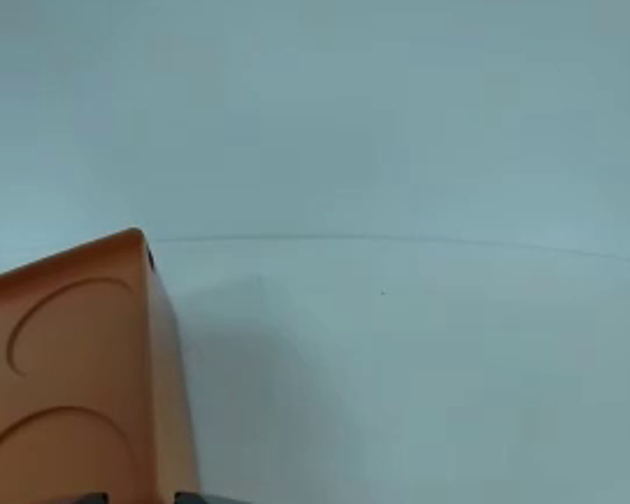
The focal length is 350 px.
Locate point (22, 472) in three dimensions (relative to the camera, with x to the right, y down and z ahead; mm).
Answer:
(-100, 80, 79)

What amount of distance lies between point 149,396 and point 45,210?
36.9cm

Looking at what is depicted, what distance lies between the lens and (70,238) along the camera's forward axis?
370 mm

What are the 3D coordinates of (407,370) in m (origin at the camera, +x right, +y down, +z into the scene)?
(0.063, 0.072, 0.233)

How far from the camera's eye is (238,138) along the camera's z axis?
0.981ft

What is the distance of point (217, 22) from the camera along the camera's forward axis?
246mm

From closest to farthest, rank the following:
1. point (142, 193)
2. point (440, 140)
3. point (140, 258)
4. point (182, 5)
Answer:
point (140, 258) < point (182, 5) < point (440, 140) < point (142, 193)

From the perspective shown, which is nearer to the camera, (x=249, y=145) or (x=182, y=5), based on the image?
(x=182, y=5)

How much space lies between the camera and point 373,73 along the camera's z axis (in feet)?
0.874

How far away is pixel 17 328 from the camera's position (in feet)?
0.434

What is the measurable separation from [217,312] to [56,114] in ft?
0.831

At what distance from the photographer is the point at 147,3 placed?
0.765 feet

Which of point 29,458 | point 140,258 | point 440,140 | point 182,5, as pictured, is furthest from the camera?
point 440,140

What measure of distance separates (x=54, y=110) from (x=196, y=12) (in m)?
0.170

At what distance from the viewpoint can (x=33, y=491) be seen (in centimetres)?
7.6

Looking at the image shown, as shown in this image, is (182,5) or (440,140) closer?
(182,5)

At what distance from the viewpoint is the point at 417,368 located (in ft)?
0.769

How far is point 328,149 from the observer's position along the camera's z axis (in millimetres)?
301

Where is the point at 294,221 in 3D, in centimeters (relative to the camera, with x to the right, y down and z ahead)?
(-1.9, -2.8, 34.3)

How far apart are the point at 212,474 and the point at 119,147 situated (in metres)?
0.298

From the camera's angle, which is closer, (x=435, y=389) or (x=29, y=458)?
(x=29, y=458)

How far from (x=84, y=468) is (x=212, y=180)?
0.903ft

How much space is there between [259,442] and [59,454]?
0.410 feet
